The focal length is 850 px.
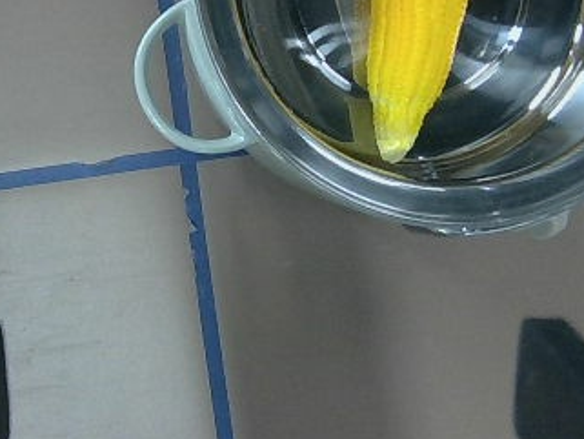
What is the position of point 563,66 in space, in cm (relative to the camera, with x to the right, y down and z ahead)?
(13.9, -7.9, 45.0)

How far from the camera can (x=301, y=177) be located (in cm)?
37.5

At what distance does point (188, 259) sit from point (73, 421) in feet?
0.392

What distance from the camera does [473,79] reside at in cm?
47.0

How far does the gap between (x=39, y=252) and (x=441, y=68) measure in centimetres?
25.1

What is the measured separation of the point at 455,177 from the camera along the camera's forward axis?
441mm

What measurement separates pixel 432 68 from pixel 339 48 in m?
0.055

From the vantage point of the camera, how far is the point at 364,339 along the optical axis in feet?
1.732

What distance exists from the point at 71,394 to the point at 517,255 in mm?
280

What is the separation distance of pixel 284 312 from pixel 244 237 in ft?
0.168

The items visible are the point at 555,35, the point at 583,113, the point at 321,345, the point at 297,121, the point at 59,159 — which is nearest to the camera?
the point at 297,121

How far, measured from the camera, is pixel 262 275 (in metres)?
0.514

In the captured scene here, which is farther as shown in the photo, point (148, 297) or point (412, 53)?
point (148, 297)

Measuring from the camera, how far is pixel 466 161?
0.450 meters

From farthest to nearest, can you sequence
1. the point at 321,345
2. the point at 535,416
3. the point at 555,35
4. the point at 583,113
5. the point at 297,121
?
the point at 321,345 → the point at 555,35 → the point at 583,113 → the point at 297,121 → the point at 535,416

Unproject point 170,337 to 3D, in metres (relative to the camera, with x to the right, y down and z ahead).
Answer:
(-0.073, 0.070, 0.513)

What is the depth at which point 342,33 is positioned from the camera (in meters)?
0.461

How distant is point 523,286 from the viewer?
0.536 m

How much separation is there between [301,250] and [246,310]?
49 millimetres

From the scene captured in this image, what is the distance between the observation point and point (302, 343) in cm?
52.3

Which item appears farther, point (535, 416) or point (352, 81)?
point (352, 81)

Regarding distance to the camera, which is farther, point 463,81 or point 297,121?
point 463,81

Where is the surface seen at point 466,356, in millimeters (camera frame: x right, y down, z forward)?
(104, 81, 538)
